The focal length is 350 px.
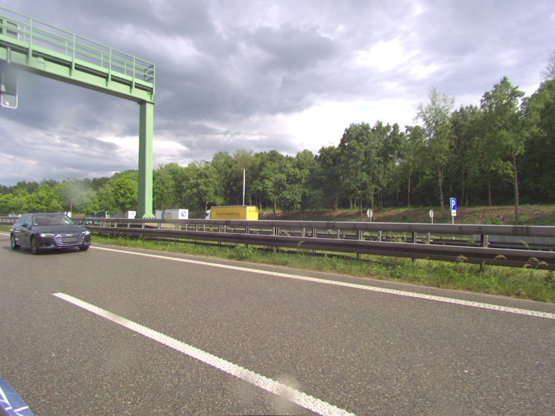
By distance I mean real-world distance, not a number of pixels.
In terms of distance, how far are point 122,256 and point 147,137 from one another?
7.38 meters

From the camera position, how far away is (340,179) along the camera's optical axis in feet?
214

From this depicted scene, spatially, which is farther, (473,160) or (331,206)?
(331,206)

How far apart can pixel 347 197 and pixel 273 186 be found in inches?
663

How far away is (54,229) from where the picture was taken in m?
12.5

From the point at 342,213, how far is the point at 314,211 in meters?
7.50

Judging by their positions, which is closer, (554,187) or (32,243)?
(32,243)

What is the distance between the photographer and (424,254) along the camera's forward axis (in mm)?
7201

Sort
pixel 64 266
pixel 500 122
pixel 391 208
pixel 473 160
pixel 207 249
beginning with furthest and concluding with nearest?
1. pixel 391 208
2. pixel 473 160
3. pixel 500 122
4. pixel 207 249
5. pixel 64 266

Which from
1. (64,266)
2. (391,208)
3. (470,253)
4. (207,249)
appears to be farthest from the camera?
(391,208)

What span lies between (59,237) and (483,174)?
165 feet

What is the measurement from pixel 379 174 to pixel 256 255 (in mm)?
50903

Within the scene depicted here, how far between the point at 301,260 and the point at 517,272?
14.8 feet

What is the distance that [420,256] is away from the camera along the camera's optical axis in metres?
7.32

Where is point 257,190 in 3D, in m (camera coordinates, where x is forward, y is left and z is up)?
(72.50, 4.25, 3.67)

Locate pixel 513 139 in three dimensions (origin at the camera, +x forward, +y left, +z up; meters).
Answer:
(35.80, -23.91, 6.72)

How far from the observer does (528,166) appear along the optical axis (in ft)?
166

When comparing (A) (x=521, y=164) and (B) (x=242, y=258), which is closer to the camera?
(B) (x=242, y=258)

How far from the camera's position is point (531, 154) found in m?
49.8

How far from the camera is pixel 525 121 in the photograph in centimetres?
3490

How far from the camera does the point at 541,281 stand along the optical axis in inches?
236

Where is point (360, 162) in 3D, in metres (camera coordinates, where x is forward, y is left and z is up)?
(53.81, -12.79, 6.78)

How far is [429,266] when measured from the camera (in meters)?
7.70
